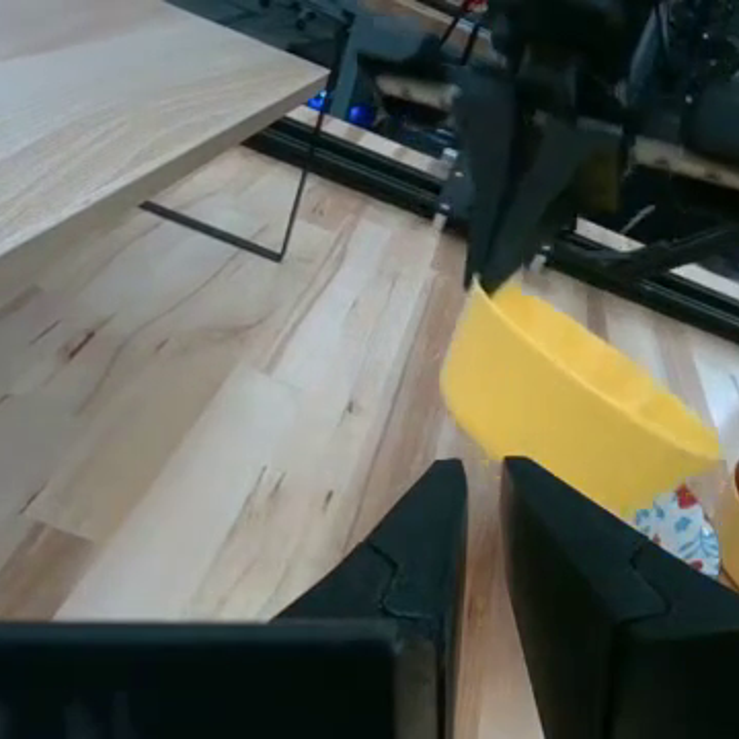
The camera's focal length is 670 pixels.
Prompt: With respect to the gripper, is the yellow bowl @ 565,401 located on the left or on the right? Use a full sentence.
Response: Relative to the end effector, the yellow bowl @ 565,401 falls on the right.

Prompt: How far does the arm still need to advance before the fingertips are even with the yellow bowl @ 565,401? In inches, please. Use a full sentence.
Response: In the pointing direction, the distance still to close between the jaws and the yellow bowl @ 565,401 is 4.1 in.

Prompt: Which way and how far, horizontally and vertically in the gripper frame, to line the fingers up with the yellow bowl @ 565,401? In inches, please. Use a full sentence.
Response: Aligning the claw with the yellow bowl @ 565,401 in the gripper's own frame takes 1.4 in right and 1.0 in down.

